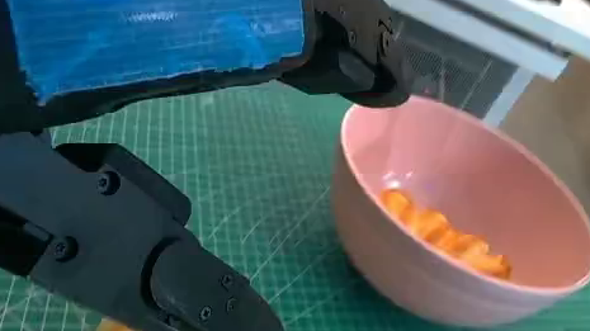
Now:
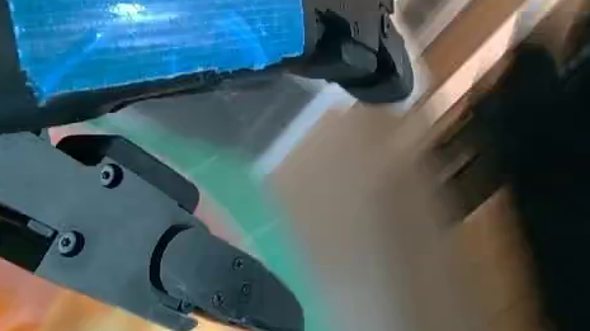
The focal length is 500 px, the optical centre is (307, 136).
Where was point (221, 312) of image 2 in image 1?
on the gripper
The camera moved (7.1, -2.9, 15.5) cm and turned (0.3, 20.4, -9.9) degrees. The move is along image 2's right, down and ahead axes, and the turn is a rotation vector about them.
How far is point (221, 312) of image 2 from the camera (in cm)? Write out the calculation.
Match in image 1: it moves with the camera, so can't triangulate
Depth ≈ 9.8 cm
